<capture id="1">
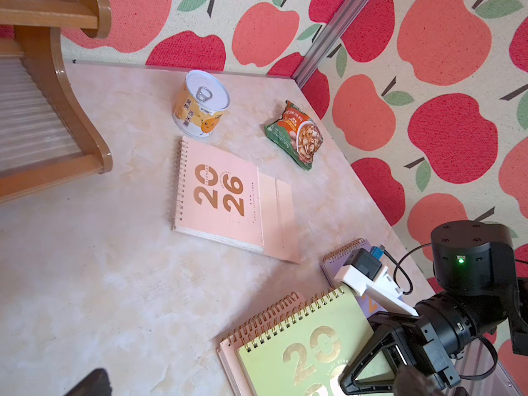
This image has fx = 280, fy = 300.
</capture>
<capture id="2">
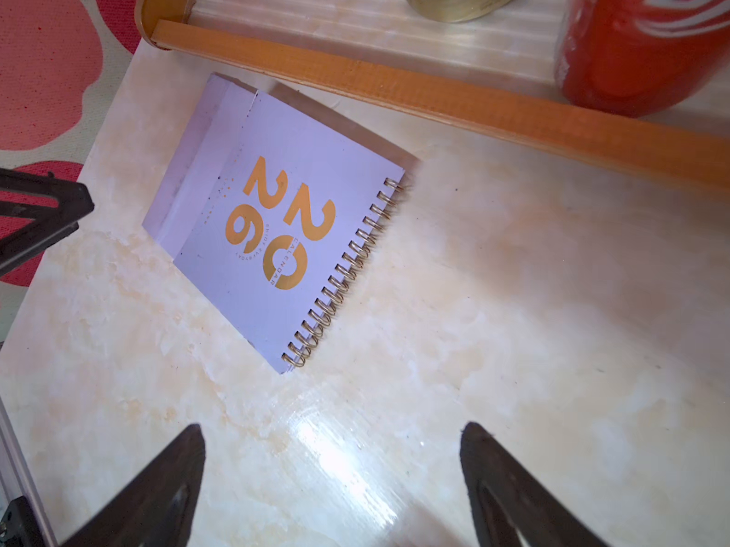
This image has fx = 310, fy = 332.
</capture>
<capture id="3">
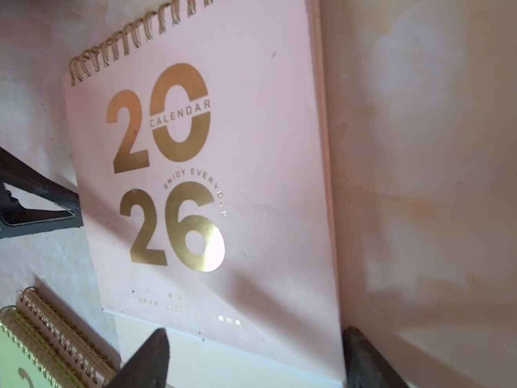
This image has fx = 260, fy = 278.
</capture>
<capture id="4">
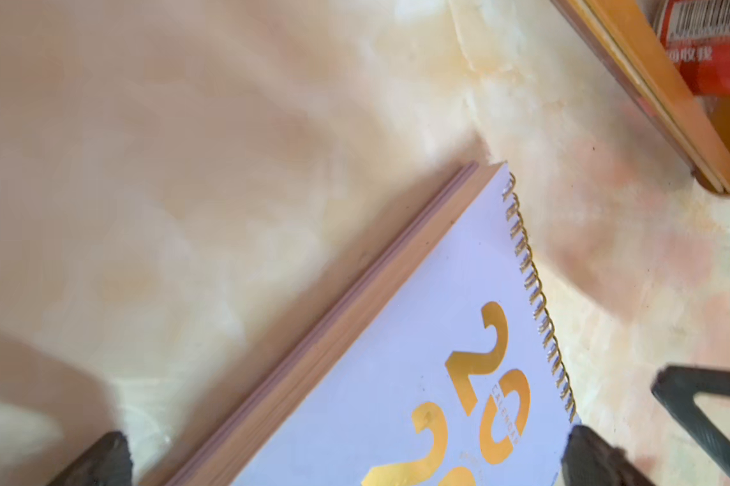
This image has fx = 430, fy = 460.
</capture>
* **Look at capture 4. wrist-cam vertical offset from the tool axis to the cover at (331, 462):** down by 0.026 meters
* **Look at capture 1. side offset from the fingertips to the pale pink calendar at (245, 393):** left by 0.002 meters
